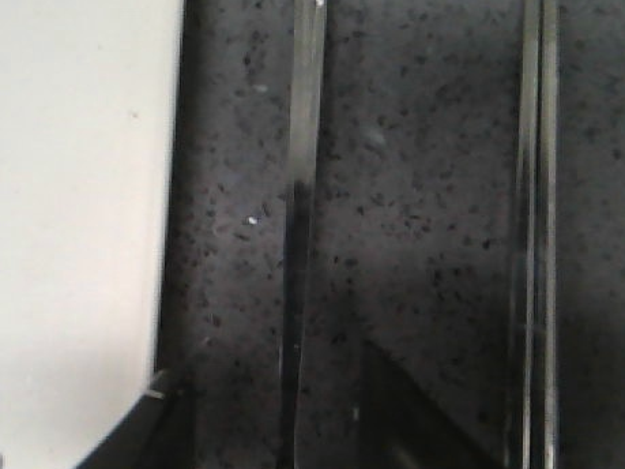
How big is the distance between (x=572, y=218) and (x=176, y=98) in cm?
10.3

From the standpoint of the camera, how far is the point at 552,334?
17.0 cm

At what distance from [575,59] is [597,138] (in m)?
0.021

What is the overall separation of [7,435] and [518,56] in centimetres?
15.8

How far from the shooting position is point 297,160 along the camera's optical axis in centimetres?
17.0

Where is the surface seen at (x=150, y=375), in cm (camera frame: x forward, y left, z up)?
(16.2, 3.9, -3.4)

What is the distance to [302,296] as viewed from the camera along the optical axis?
168 mm

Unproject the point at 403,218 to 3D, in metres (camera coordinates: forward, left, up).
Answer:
(0.171, -0.023, 0.004)

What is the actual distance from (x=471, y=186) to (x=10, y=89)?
119mm

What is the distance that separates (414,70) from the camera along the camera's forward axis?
0.568ft

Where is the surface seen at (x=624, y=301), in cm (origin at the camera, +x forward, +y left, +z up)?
(17.3, -7.7, -1.7)

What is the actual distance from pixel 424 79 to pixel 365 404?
9.1 centimetres

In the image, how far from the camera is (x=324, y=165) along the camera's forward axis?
0.559 ft

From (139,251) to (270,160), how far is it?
1.57 inches

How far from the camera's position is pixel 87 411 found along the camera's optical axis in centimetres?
16.1

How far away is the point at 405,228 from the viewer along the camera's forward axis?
17.1 centimetres

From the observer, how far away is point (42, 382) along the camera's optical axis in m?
0.161

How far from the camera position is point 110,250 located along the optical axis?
0.164 metres
